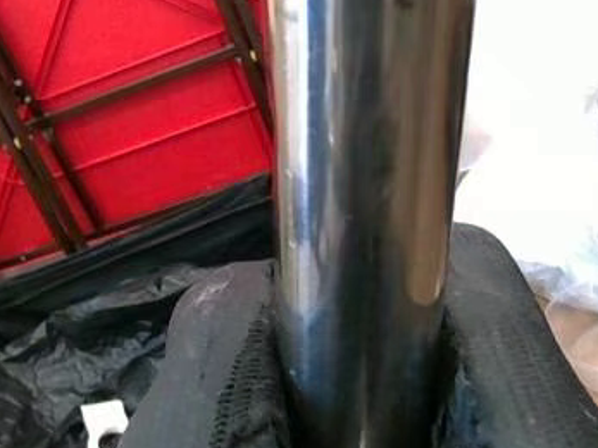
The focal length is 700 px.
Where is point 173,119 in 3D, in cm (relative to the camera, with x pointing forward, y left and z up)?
(107.2, 19.4, 16.1)

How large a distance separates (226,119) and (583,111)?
0.50m

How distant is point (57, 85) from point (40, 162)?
0.12m

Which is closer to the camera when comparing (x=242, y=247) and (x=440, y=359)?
(x=440, y=359)

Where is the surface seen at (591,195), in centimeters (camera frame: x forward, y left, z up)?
(88.9, -36.0, 3.7)

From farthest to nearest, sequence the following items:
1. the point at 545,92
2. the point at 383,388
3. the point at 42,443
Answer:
the point at 545,92 > the point at 42,443 > the point at 383,388

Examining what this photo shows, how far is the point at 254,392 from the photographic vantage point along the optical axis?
0.224ft

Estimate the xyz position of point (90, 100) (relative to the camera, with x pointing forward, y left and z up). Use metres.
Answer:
(1.054, 0.319, 0.189)

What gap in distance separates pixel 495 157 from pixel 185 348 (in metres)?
0.96

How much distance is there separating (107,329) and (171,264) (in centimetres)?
10.9

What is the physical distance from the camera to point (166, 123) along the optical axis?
107.5 centimetres

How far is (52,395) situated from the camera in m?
0.84

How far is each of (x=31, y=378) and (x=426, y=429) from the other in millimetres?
850

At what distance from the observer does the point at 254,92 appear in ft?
3.43

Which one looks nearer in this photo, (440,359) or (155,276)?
(440,359)

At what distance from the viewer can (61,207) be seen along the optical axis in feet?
3.53

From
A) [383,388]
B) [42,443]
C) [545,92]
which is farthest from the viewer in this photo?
[545,92]

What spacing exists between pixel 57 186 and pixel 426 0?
3.494 ft

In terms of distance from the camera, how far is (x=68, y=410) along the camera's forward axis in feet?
2.72

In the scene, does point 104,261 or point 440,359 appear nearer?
point 440,359

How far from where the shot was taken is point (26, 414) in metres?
0.80

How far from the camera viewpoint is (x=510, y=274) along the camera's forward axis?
3.36 inches

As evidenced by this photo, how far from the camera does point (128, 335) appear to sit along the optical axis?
852 mm
